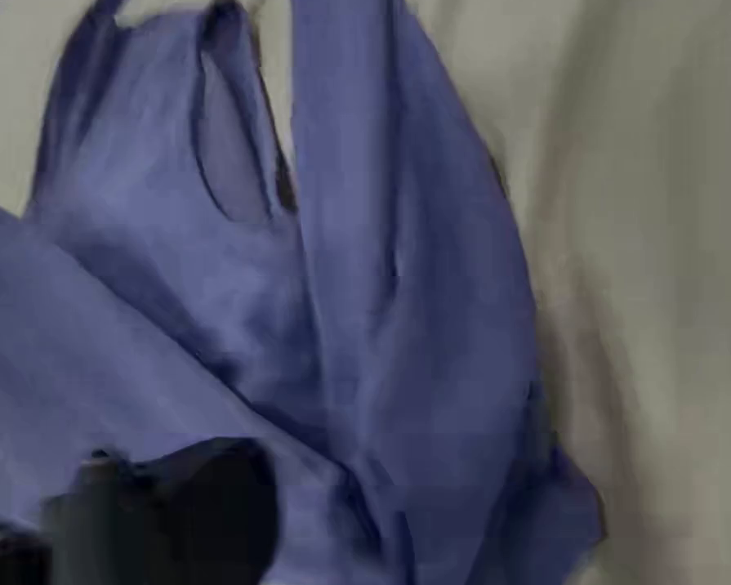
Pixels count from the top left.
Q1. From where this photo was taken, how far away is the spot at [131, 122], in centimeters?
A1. 29 cm

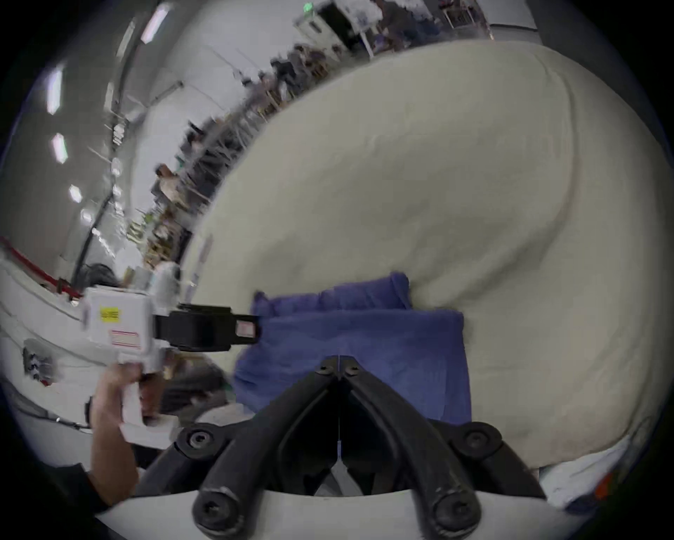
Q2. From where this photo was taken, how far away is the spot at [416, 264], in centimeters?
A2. 20 cm

